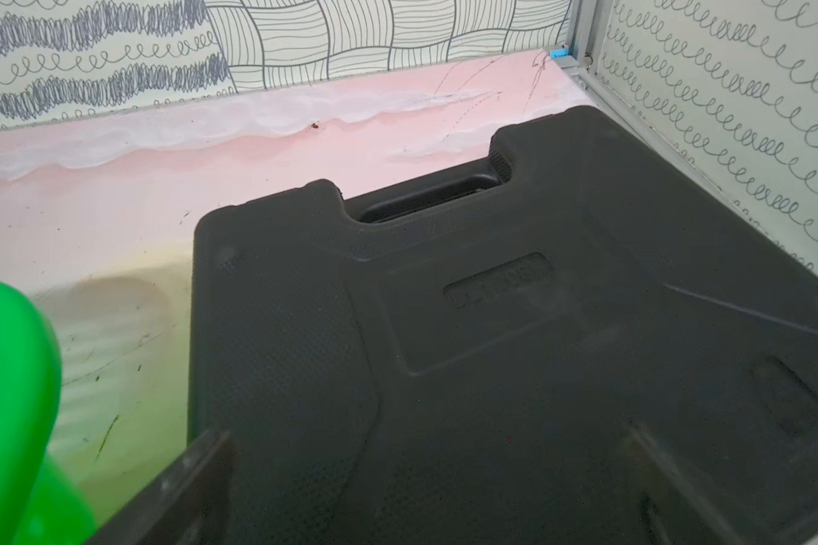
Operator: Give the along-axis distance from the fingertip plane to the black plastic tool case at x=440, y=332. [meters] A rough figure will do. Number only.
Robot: 0.05
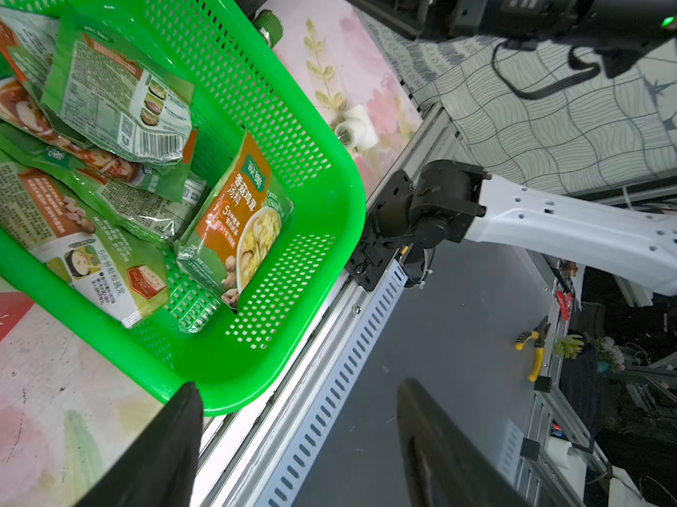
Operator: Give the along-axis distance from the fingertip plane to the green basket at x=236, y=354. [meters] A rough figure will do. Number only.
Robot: 0.14
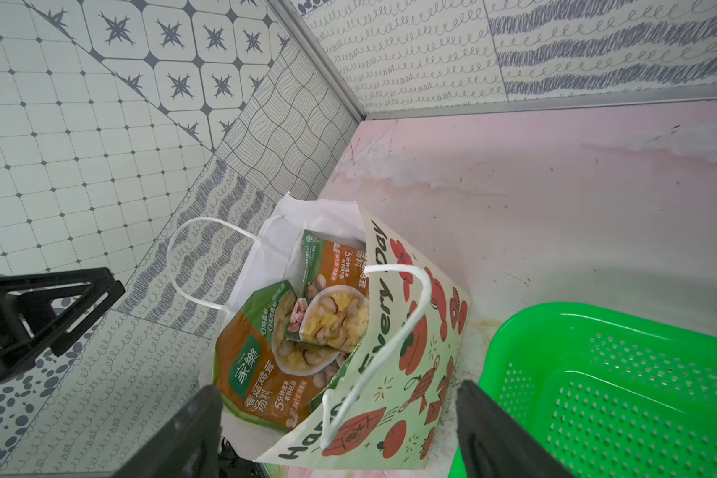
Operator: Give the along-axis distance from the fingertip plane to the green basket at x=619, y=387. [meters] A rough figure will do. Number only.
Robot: 0.12
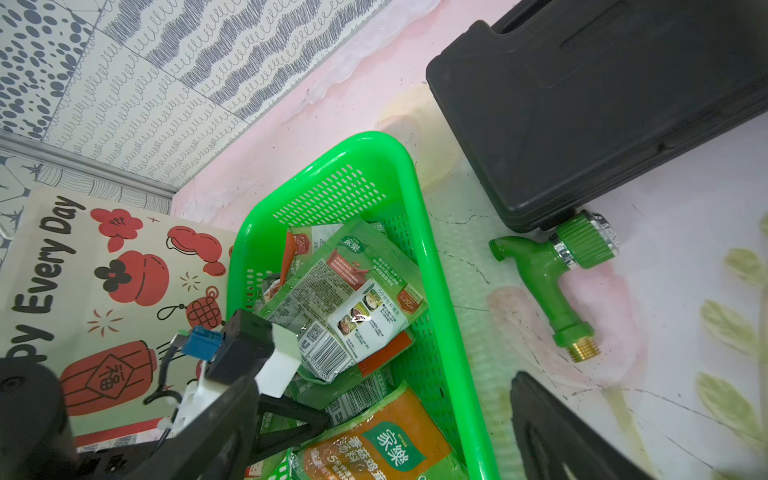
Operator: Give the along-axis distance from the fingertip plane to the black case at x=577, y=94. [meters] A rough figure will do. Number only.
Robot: 0.16
